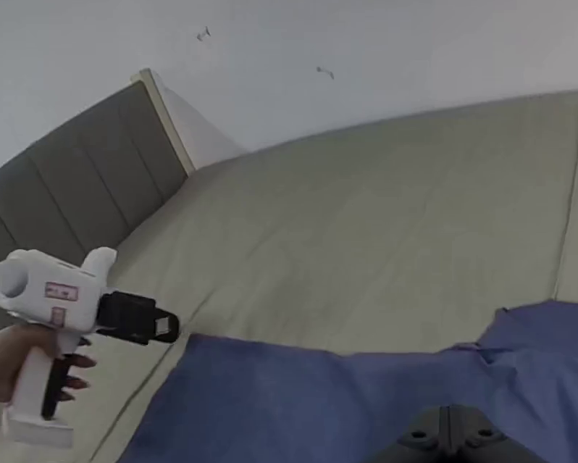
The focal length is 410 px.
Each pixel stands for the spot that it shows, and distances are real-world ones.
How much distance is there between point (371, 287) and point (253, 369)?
6.77 inches

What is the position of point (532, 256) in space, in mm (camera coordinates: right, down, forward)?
(273, 28, 408)

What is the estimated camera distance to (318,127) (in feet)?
3.812

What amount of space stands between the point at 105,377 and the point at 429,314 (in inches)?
19.65

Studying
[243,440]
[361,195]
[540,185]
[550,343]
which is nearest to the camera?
[550,343]

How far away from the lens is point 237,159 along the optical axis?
4.218 feet

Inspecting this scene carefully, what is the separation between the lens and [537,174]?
1.774ft

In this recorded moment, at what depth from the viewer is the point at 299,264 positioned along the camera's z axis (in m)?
0.606

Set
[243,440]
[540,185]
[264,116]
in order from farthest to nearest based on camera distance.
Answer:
[264,116], [540,185], [243,440]

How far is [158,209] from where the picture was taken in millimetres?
1275

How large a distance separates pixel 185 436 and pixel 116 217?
0.851m

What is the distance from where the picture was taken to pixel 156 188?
128.2 centimetres

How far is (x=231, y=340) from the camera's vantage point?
0.526 m

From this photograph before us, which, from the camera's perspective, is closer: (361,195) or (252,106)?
(361,195)

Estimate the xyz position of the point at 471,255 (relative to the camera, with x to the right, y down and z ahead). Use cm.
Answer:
(21.6, 2.9, 45.6)

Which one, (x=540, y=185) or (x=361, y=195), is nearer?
(x=540, y=185)

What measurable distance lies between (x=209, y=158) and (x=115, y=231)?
0.418 m

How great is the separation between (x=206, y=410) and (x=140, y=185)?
927 millimetres

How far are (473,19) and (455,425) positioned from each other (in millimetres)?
985

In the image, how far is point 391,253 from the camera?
1.741 feet

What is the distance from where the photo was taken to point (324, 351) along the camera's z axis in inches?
17.19

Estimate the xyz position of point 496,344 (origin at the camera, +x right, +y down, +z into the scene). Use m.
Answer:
(0.187, 0.108, 0.337)
